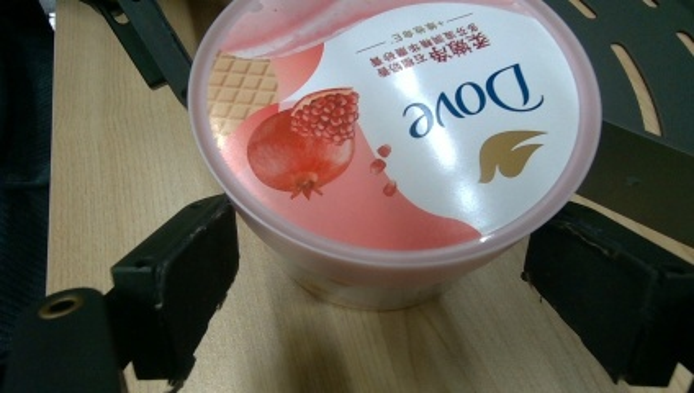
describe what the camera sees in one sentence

A pink Dove tub with a pomegranate on its lid sits on a light wood surface between two black gripper jaws, with dark slotted material at the upper right.

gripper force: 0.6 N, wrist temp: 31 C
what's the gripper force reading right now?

0.6 N

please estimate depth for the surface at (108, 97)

17.5 centimetres

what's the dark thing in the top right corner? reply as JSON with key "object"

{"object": "dark slotted rack or tray"}

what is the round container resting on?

a light wood tabletop

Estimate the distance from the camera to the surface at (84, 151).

16.2 centimetres

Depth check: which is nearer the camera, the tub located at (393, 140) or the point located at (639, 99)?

the tub

